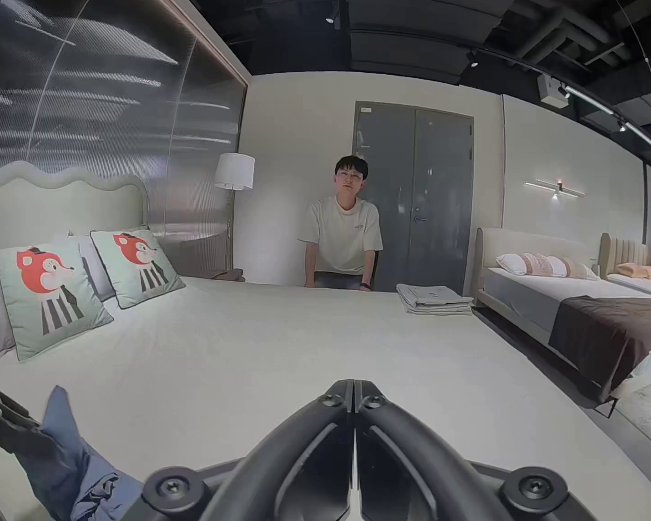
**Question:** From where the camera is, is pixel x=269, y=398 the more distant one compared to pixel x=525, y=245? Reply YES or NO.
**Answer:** NO

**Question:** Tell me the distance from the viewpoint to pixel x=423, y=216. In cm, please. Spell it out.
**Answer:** two hundred seventy-three centimetres

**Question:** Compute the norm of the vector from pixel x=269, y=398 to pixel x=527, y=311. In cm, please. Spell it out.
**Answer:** two hundred five centimetres

